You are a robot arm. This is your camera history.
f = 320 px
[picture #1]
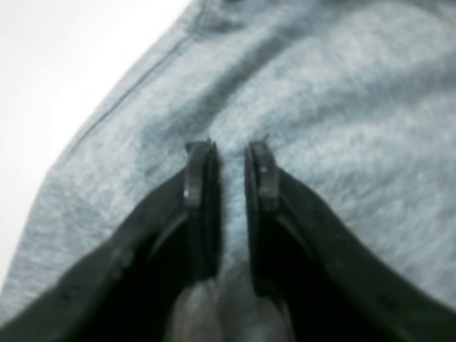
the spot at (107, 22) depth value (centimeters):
11.9
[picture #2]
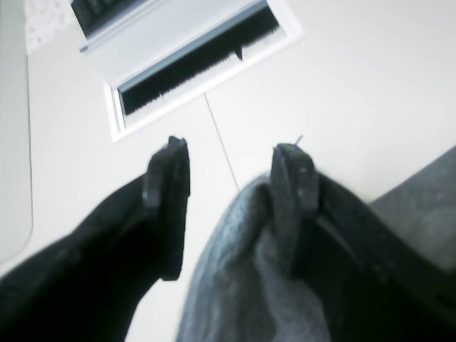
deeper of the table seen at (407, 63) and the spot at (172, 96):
spot at (172, 96)
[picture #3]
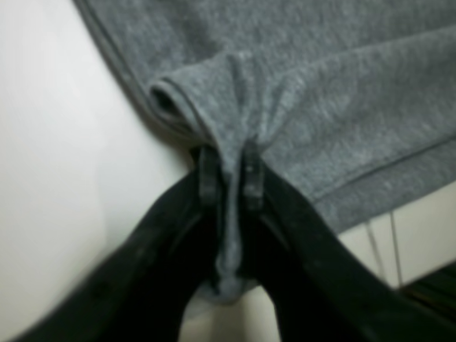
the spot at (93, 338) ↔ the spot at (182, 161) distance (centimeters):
8.8
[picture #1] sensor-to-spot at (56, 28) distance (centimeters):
12.1
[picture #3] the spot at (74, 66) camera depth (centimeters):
12.1
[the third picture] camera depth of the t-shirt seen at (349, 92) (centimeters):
14.3
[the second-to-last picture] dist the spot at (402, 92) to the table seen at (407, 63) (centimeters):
3.1
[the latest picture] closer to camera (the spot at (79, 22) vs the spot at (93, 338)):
spot at (93, 338)
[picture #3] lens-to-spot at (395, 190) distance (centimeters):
15.9
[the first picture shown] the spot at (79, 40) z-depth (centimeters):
12.0
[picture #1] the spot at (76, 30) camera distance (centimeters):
12.0
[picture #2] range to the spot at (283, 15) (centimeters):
36.4
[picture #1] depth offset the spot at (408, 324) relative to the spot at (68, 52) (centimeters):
-7.1
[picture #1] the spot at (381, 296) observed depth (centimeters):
5.5
